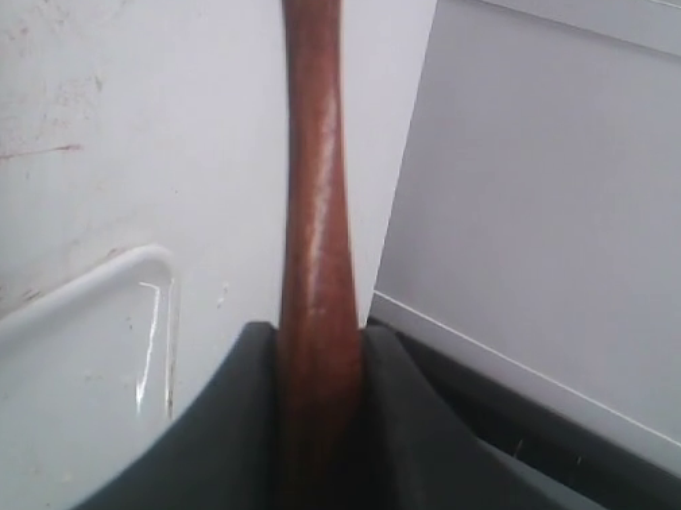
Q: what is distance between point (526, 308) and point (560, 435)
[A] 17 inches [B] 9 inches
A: B
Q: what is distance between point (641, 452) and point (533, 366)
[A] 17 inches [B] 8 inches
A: B
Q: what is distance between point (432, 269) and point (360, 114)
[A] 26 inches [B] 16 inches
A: A
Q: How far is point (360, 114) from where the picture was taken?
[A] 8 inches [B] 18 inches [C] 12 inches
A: B
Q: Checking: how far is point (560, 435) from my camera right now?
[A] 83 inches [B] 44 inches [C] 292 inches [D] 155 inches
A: B
